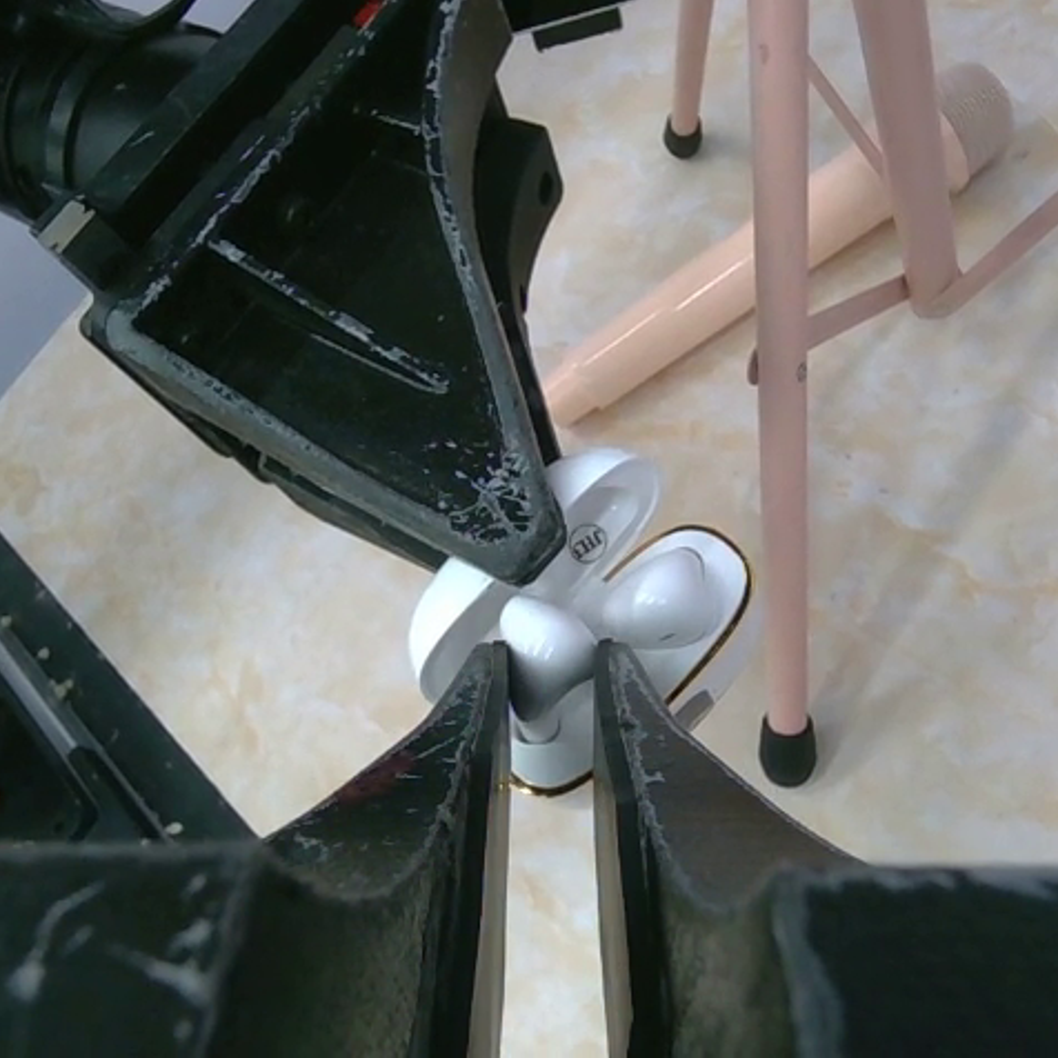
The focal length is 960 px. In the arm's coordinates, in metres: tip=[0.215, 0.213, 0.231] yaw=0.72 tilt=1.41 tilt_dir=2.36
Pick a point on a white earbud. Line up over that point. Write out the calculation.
White earbud: pixel (656, 603)
Where the gripper would land: (824, 894)
Gap right in the picture: about 0.014 m, ignoring height (the point only appears left of the landing spot because of the viewpoint)
Gap up in the picture: about 0.010 m
Picture right, in the arm's axes = (cos(yaw), sin(yaw)) = (cos(0.72), sin(0.72)) = (0.752, 0.659)
Picture up, in the arm's axes = (-sin(yaw), cos(yaw)) = (-0.659, 0.752)
Move = gap right * picture right + gap up * picture up = 0.014 * (0.752, 0.659) + 0.010 * (-0.659, 0.752) = (0.004, 0.017) m
Goal = tip + move = (0.215, 0.213) + (0.004, 0.017) = (0.219, 0.230) m
Distance to move = sqrt(0.004^2 + 0.017^2) = 0.017 m
Already lined up (within 0.02 m)? 0.017 < 0.02, so yes
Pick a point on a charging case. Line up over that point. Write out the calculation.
Charging case: pixel (605, 481)
Where the gripper would land: (824, 894)
Gap right in the picture: about 0.011 m, ignoring height (the point only appears left of the landing spot because of the viewpoint)
Gap up in the picture: about 0.028 m
Picture right, in the arm's axes = (cos(yaw), sin(yaw)) = (cos(0.72), sin(0.72)) = (0.752, 0.659)
Picture up, in the arm's axes = (-sin(yaw), cos(yaw)) = (-0.659, 0.752)
Move = gap right * picture right + gap up * picture up = 0.011 * (0.752, 0.659) + 0.028 * (-0.659, 0.752) = (-0.010, 0.028) m
Goal = tip + move = (0.215, 0.213) + (-0.010, 0.028) = (0.205, 0.241) m
Distance to move = sqrt((-0.010)^2 + 0.028^2) = 0.030 m
Already lined up (within 0.02 m)? 0.030 >= 0.02, so no
